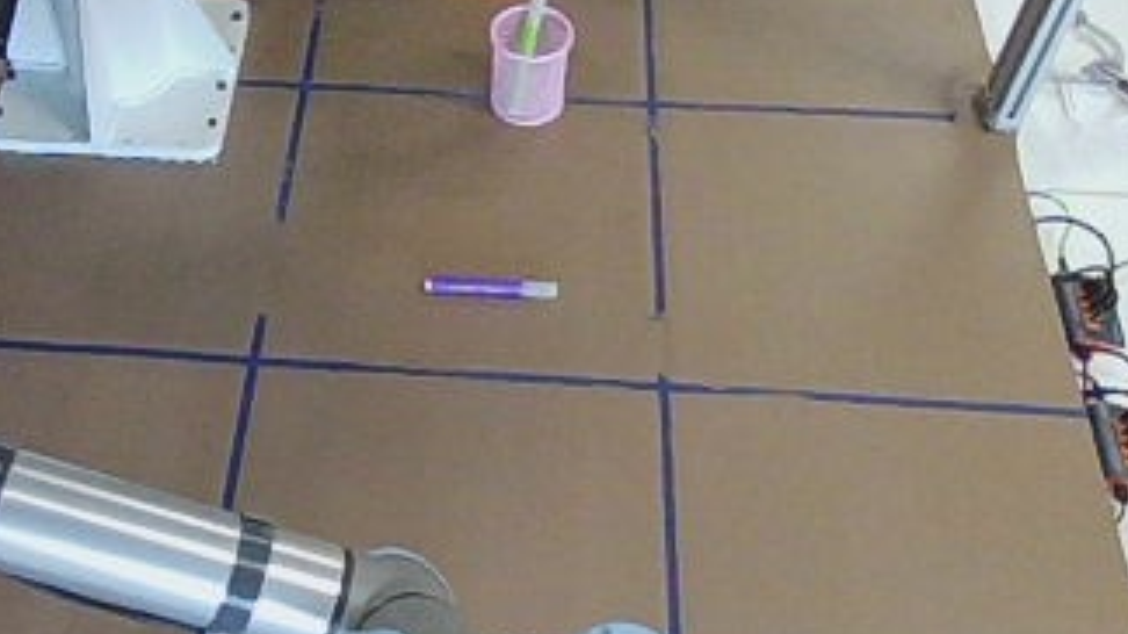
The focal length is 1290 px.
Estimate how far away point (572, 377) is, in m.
1.249
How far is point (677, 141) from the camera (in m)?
1.439
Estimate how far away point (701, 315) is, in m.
1.291
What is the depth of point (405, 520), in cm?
115.4
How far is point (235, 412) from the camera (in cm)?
122.3
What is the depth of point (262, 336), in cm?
127.6
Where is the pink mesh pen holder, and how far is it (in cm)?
(527, 67), 140.8 cm
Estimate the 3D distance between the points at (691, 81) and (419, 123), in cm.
32.4
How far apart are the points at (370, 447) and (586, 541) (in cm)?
21.7
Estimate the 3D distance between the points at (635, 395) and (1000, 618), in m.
0.373
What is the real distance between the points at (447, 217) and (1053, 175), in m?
0.761
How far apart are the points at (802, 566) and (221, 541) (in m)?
0.574
